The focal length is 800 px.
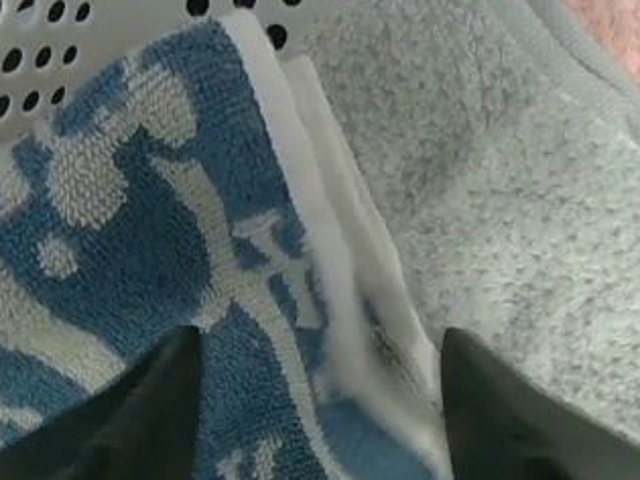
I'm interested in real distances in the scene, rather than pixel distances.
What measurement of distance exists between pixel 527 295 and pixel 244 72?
80 mm

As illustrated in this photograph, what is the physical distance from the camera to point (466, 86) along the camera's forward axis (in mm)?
148

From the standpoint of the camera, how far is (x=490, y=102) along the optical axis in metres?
0.148

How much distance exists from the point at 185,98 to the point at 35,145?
0.090ft

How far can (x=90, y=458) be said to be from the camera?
0.283 ft

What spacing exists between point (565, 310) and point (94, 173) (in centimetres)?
10.0

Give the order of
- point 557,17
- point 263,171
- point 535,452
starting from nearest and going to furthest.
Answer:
point 535,452 → point 263,171 → point 557,17

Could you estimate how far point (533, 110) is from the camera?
0.146m

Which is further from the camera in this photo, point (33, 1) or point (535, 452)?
point (33, 1)

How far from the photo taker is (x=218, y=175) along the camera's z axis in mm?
132

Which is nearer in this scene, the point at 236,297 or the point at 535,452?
the point at 535,452

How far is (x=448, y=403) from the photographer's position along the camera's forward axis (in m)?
0.137

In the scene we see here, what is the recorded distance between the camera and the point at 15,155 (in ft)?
0.445

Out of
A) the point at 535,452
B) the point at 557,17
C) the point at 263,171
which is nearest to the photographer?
the point at 535,452

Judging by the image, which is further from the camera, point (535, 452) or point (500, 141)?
point (500, 141)

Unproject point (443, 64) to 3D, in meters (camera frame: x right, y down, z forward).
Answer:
(0.023, -0.033, 0.149)

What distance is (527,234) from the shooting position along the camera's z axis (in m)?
0.161

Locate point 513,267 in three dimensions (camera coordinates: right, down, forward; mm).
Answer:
(41, 6, 167)

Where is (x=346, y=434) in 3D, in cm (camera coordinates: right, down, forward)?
(0.5, 3.6, 14.9)

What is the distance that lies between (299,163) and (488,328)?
68 mm

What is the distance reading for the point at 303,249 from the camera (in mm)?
134

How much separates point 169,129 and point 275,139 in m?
0.018

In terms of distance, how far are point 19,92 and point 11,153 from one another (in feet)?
0.161
